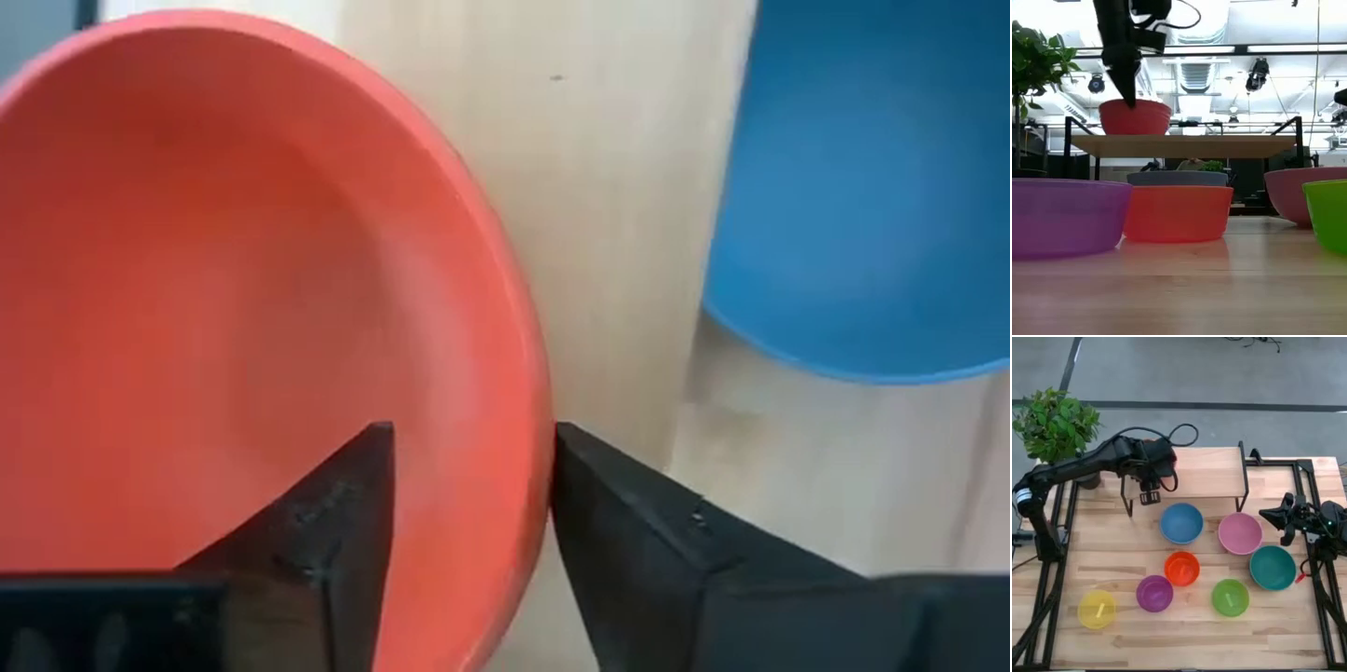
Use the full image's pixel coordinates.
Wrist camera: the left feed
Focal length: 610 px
Input: What's the forward offset of the round red plastic bowl located at (187,299) from the fingertips along the tool axis in m?
Output: 0.07
Input: To get my fingers lined up with the round red plastic bowl located at (187,299), which way and how far do I move sideways in m? Positive means right.
Output: -0.08
